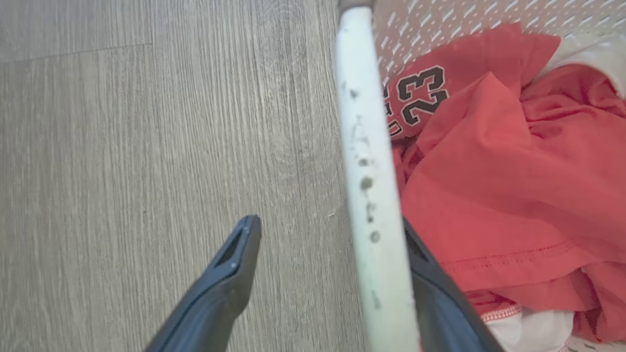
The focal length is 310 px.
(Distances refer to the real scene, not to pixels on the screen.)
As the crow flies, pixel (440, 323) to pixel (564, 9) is 19.9 cm.
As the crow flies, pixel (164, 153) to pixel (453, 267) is 21.2 cm.
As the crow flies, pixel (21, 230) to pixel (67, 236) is 3.6 cm.
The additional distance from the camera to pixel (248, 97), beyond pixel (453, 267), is 7.9 cm.
